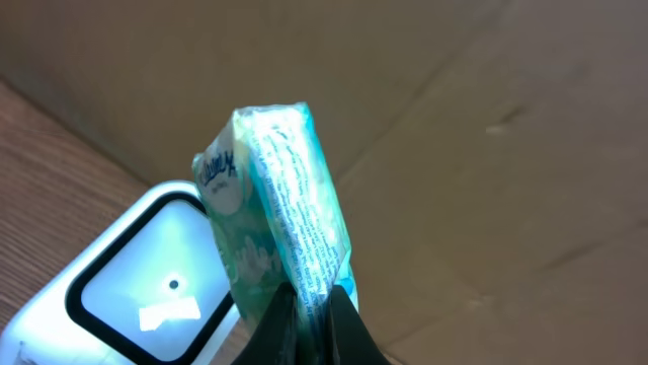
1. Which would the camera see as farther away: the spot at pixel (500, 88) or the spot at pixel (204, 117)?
the spot at pixel (204, 117)
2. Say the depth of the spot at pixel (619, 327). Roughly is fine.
about 21 cm
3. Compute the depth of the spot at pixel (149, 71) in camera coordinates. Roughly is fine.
about 23 cm
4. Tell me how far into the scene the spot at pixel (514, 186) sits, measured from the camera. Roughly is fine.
about 18 cm
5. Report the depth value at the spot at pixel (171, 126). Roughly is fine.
about 25 cm
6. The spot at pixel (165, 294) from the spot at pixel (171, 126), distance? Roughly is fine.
about 14 cm
